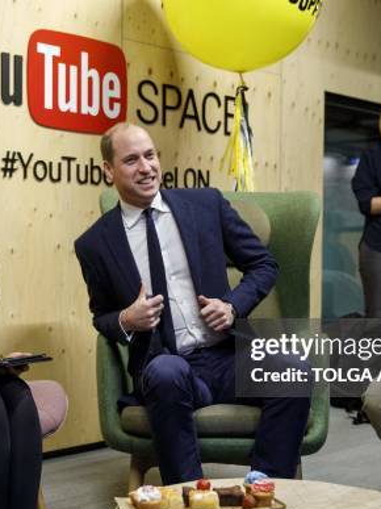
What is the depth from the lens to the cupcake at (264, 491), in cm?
175.9
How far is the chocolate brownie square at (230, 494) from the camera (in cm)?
177.1
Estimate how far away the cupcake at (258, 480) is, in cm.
187.4
